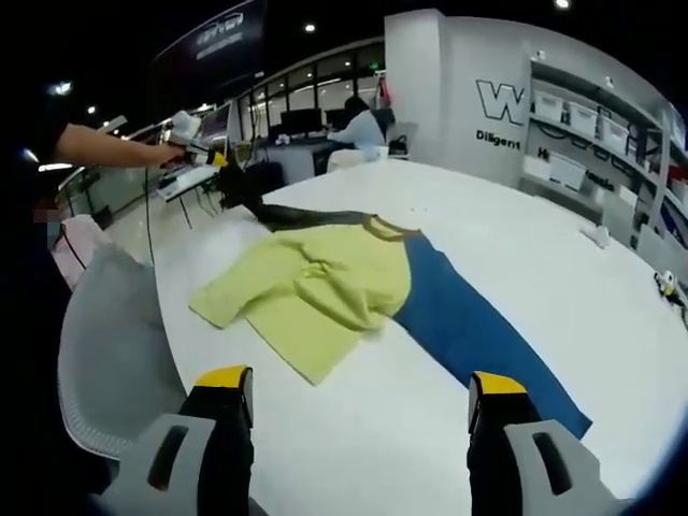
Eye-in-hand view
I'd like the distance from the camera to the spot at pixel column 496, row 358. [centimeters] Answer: 22.3 centimeters
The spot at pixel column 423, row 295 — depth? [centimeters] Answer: 31.4 centimeters
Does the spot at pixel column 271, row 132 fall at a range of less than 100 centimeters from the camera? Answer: no
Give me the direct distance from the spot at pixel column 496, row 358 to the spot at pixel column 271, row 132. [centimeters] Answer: 316.7 centimeters
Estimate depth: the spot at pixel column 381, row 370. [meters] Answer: 0.231 meters
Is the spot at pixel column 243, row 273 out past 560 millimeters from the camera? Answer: no
